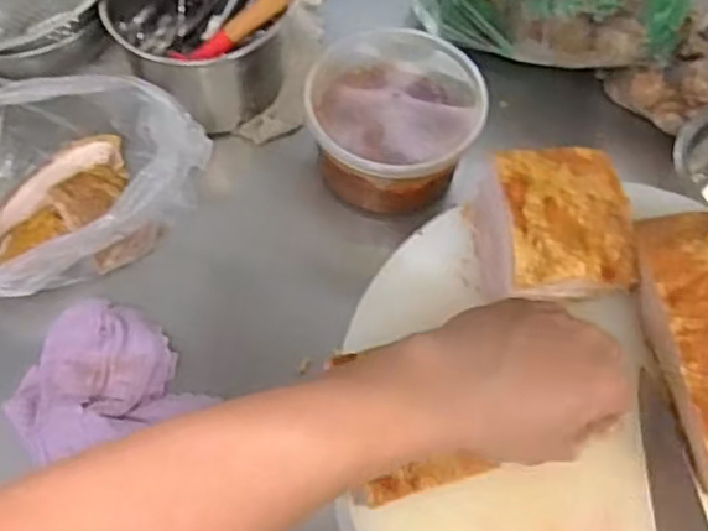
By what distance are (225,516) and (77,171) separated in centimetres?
43.9

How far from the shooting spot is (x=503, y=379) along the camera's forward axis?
371mm

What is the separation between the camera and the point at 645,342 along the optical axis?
0.523 metres

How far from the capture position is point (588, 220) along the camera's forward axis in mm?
505

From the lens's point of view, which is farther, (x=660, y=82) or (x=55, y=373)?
(x=660, y=82)

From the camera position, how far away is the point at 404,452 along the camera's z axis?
349 mm

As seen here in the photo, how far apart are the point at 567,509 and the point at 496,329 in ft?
0.492

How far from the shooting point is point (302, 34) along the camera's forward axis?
77.6 centimetres

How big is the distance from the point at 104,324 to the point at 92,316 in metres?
0.012

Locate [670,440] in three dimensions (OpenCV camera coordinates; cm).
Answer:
(19.5, 10.8, 49.3)

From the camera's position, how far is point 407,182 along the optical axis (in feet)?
2.109

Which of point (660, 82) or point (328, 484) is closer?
point (328, 484)

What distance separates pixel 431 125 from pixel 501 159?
0.147m

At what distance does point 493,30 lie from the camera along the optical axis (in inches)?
27.80

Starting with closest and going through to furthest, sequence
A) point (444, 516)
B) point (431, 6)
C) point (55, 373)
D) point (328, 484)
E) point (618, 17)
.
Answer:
point (328, 484)
point (444, 516)
point (55, 373)
point (618, 17)
point (431, 6)

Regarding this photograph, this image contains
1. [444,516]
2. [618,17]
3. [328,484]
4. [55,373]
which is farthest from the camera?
[618,17]

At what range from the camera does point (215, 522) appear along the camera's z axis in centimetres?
30.9

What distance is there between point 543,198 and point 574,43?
23.8cm

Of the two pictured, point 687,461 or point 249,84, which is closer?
point 687,461

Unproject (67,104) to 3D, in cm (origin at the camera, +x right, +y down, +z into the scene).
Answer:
(-24.4, -13.7, 65.7)

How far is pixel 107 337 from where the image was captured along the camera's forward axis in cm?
59.6

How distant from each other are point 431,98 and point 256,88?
6.30 inches

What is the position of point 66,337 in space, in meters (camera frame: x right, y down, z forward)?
(-0.221, 0.055, 0.593)
